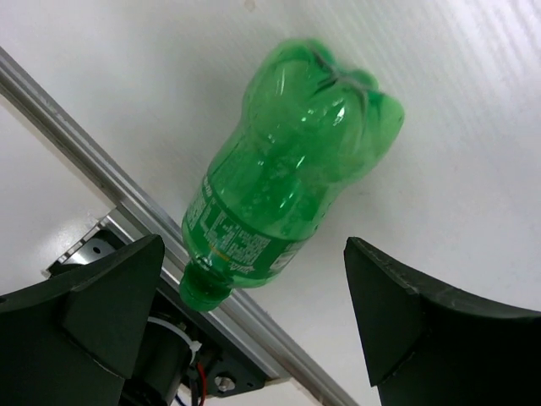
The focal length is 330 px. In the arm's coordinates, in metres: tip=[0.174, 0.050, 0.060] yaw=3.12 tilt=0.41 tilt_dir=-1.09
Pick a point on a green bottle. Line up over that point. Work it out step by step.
Green bottle: at (292, 186)
Spot straight below the gripper: (252, 243)
Offset right in the picture ≈ 0.017 m
Offset up in the picture ≈ 0.031 m
Picture right, in the arm's axes = (cos(yaw), sin(yaw)) = (cos(3.12), sin(3.12)) = (-1.000, 0.022)
Picture up, in the arm's axes = (-sin(yaw), cos(yaw)) = (-0.022, -1.000)
Move = offset right × picture right + offset up × picture up = 0.017 × (-1.000, 0.022) + 0.031 × (-0.022, -1.000) = (-0.018, -0.031) m
Goal = tip + move = (0.174, 0.050) + (-0.018, -0.031) = (0.156, 0.019) m
Length of the move = √((-0.018)² + (-0.031)²) = 0.036 m
Lined up to begin with (within 0.02 m)? 0.036 ≥ 0.02, so no
